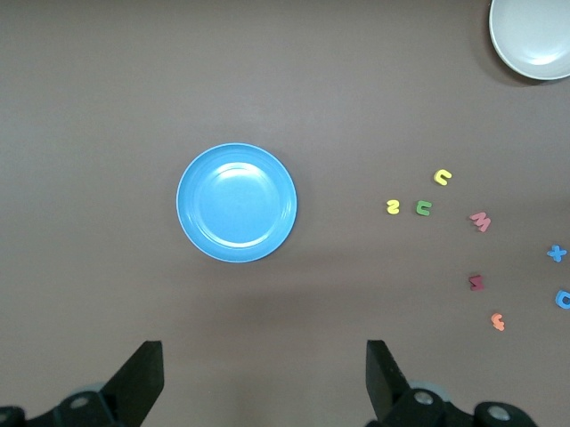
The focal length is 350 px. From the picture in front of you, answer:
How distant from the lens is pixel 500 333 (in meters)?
0.627

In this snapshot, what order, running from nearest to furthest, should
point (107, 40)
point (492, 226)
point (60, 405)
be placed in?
point (60, 405) → point (107, 40) → point (492, 226)

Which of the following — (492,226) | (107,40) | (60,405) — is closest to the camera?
(60,405)

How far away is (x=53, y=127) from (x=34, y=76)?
0.085 m

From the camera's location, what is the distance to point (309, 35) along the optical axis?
1.833ft

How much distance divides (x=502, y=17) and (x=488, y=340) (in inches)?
21.79

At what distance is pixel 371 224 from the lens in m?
0.599

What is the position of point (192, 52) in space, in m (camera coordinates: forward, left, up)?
(0.560, 0.155, 0.270)

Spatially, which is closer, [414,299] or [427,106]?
[427,106]

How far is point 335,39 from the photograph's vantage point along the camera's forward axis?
0.560 meters

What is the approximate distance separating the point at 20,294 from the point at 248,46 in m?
0.584

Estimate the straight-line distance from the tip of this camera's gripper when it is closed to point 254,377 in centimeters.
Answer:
52.3

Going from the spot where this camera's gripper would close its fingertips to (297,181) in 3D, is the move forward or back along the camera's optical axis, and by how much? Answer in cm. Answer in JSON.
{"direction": "forward", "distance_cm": 42.3}

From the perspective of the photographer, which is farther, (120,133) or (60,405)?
(120,133)

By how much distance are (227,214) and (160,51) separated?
0.946 ft

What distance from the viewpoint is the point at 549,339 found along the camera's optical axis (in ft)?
2.066

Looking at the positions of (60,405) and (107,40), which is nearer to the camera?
(60,405)

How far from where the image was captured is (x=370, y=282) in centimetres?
61.1

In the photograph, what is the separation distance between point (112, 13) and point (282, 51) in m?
0.280

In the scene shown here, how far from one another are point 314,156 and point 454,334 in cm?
41.3

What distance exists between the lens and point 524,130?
0.583 meters

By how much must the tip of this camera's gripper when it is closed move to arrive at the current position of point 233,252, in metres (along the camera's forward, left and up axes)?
(0.423, 0.081, 0.003)

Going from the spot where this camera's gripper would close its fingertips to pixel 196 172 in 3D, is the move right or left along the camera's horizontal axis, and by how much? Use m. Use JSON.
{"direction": "left", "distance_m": 0.140}

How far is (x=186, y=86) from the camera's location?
56.6cm

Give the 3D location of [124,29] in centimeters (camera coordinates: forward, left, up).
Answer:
(55.4, 26.5, 30.4)

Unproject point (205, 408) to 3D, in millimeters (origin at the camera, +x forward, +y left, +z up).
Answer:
(637, 153, -356)

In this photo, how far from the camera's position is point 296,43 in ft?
1.837
